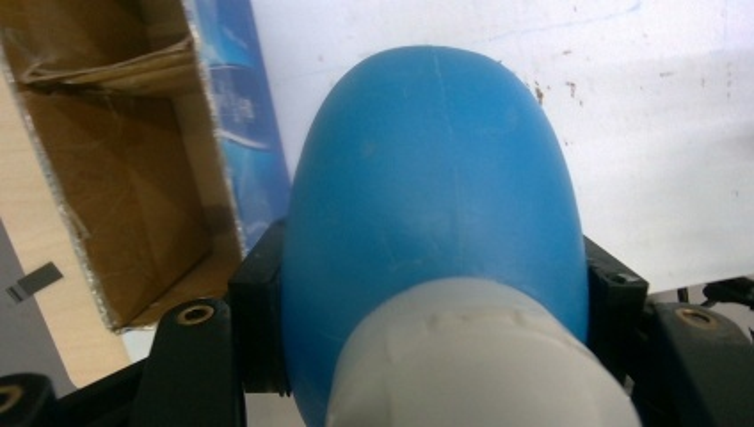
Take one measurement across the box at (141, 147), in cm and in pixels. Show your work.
Real size ~ 16.5 cm
Edges: (45, 169), (272, 118)
Apparent size = sqrt((272 - 45)**2 + (169 - 118)**2) = 233 px
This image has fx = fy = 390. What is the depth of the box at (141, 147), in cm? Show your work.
Distance = focal length * real size / apparent size = 390 * 16.5 / 233 = 27.6 cm
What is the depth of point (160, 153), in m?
0.328
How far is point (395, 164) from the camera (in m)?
0.072
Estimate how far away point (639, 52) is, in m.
0.377
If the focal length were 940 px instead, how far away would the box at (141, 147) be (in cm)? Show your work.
Distance = focal length * real size / apparent size = 940 * 16.5 / 233 = 66.6 cm
